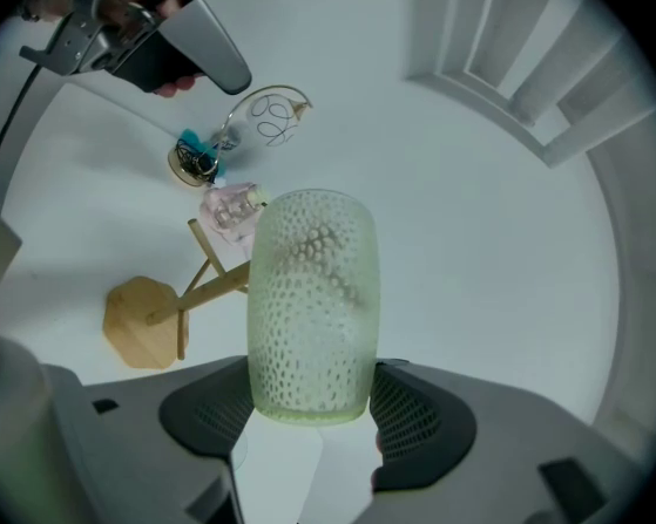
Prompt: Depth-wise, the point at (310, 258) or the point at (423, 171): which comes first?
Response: The point at (310, 258).

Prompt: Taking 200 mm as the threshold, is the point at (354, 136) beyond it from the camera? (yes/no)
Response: Yes.

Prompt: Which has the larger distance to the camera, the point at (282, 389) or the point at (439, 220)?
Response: The point at (439, 220).

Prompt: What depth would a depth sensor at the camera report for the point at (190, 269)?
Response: About 336 mm.

